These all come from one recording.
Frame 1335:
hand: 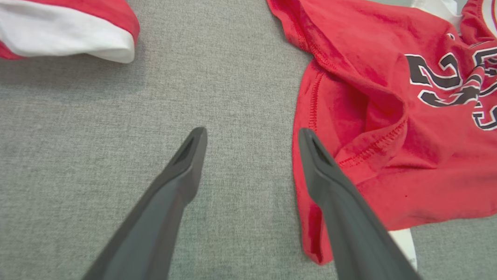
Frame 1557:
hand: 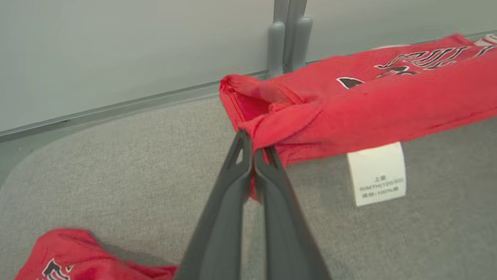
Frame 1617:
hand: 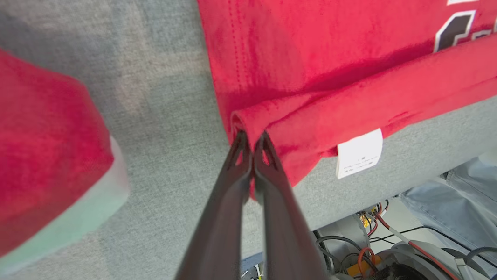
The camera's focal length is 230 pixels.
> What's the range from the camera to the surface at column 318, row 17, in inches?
I'd say 4.2 inches.
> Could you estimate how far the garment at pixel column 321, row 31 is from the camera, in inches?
The garment at pixel column 321, row 31 sits about 4.4 inches away.
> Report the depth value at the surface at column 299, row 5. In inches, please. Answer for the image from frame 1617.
Depth: 4.0 inches.
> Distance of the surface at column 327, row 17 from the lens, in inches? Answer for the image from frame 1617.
Its depth is about 4.3 inches.
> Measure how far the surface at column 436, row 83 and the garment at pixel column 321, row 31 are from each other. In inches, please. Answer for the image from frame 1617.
3.2 inches
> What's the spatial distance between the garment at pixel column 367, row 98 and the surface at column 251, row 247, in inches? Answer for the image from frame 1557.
approx 6.0 inches
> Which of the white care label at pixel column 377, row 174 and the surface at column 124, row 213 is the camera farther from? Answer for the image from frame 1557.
The surface at column 124, row 213 is further.
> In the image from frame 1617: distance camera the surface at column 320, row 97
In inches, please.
Somewhere near 4.7 inches.
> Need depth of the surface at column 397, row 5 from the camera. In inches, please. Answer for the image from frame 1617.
Somewhere near 4.6 inches.
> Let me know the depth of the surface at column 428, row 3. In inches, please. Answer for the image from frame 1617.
4.8 inches, roughly.
